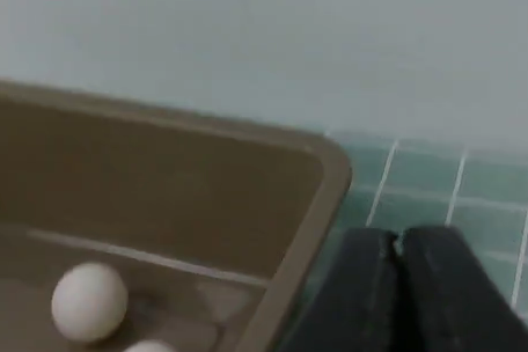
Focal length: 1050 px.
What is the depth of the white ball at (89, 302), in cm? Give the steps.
Physical size ≈ 4.2 cm
Edges: (89, 263), (89, 341)
Size in the image = 341 − 263 = 78 px
Distance = focal length × physical size / size in the image = 1050 × 4.2 / 78 = 56.5 cm
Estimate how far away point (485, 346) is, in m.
0.09
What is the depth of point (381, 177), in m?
0.68
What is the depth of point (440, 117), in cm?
69.4
